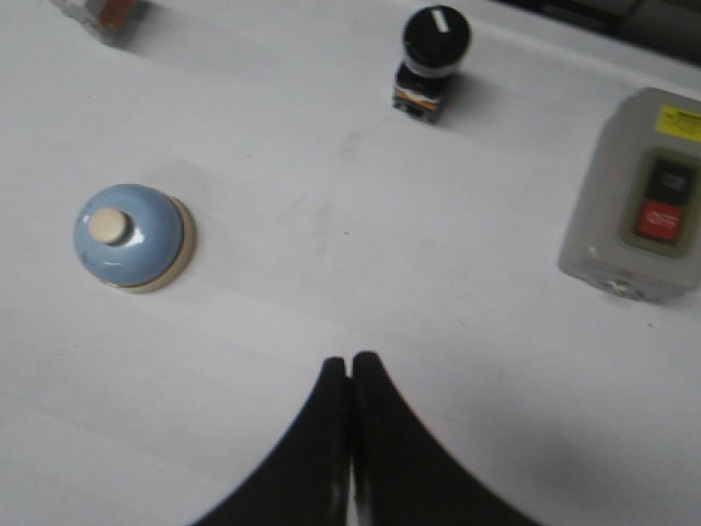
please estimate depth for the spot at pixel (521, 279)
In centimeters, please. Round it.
I'd say 32 centimeters.

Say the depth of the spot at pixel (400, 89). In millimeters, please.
Estimated at 304 millimeters.

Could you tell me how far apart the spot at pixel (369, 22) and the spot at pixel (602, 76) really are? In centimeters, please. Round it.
I get 15 centimeters.

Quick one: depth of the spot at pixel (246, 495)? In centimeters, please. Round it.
Roughly 7 centimeters from the viewpoint.

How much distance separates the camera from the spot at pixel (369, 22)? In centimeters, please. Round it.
Approximately 35 centimeters.

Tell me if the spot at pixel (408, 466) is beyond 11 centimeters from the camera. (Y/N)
N

